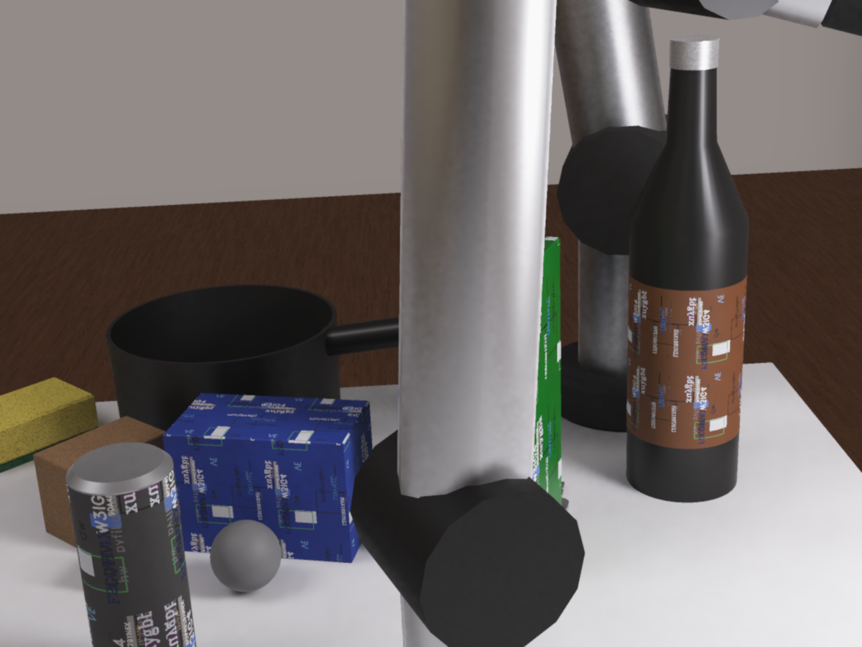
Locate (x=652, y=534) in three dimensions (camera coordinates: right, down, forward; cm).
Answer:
(14.2, 13.5, 80.6)

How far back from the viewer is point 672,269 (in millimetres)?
790

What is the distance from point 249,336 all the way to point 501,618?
1.824 feet

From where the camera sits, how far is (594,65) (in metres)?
0.880

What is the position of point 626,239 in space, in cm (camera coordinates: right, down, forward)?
(14.0, -6.0, 90.3)

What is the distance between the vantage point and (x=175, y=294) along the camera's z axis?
1001 millimetres

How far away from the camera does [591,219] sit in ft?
2.962

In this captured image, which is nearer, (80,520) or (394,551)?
(394,551)

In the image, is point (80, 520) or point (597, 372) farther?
point (597, 372)

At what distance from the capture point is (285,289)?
100.5cm

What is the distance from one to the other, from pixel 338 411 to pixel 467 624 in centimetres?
31.2

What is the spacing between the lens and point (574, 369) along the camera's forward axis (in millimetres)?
977

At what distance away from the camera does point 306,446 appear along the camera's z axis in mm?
765

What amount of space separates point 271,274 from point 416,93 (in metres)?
4.009

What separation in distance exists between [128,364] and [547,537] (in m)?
0.458

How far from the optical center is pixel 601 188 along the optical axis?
2.931ft

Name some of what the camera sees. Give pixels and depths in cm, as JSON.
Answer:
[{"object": "bottle", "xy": [687, 298], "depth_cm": 79.3}, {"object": "box", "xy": [271, 470], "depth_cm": 77.6}]

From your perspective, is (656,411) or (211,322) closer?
(656,411)
